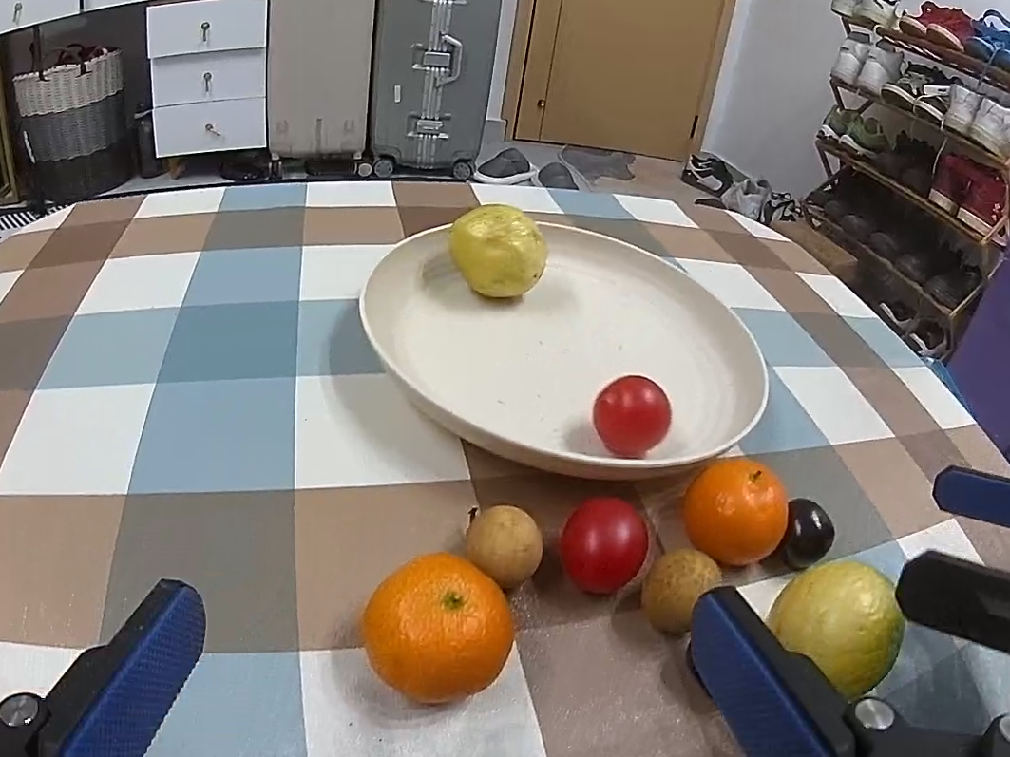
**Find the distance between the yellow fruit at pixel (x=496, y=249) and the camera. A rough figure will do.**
12 inches

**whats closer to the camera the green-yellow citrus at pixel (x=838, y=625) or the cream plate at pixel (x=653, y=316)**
the green-yellow citrus

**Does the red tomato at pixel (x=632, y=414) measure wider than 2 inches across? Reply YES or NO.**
NO

